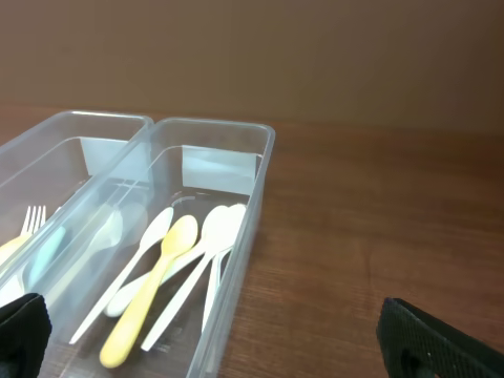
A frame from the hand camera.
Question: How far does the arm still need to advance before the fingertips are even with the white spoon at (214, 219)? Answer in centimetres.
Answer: 23.4 centimetres

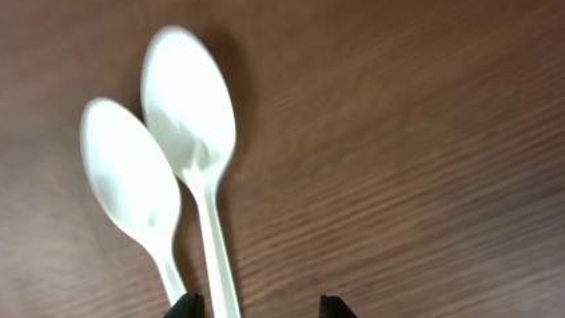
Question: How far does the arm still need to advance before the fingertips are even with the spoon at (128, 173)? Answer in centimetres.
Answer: 9.5 centimetres

